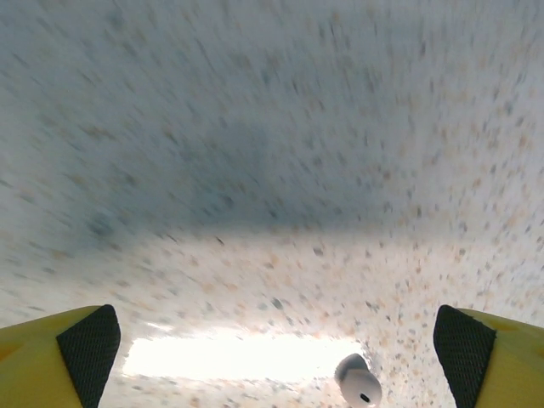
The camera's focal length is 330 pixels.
range to point <37, 165> = 113 millimetres
camera depth of point <467, 279> = 142 millimetres
point <99, 215> or point <512, 234> farther away = point <512, 234>
estimated depth of point <429, 202> = 135 millimetres
camera range to point <76, 280> = 120 millimetres
viewer distance to point <175, 73> = 116 millimetres
